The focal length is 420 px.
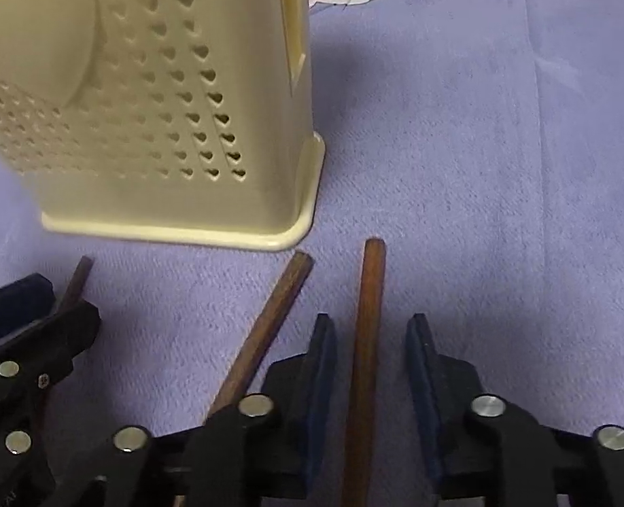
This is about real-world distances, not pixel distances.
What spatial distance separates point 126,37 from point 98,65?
0.045 feet

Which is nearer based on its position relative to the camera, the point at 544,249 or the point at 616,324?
the point at 616,324

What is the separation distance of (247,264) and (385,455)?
0.079 metres

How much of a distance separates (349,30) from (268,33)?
17.4 cm

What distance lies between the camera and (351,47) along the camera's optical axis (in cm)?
22.0

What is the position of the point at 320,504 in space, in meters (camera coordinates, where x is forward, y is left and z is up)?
(0.103, 0.000, -0.071)

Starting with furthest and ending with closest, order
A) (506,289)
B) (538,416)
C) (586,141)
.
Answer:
(586,141)
(506,289)
(538,416)

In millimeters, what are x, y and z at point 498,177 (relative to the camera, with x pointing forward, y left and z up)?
(157, -76, 31)

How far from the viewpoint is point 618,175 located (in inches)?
5.93

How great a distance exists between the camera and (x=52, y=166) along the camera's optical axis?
13.2cm

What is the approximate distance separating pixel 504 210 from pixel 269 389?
0.366ft

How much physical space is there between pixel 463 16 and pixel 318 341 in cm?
23.9

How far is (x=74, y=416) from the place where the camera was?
12.2 centimetres

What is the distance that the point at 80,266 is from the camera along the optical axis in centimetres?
15.5

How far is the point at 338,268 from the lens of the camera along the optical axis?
14.4 centimetres

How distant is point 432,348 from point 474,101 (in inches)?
5.43

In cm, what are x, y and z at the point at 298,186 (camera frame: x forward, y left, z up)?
(14.2, 0.5, 2.3)

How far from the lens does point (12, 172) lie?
0.640 feet

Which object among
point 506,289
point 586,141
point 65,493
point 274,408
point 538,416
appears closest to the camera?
point 65,493

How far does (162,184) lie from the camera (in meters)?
0.130

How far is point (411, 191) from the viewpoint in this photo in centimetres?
15.8

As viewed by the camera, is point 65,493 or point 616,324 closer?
point 65,493
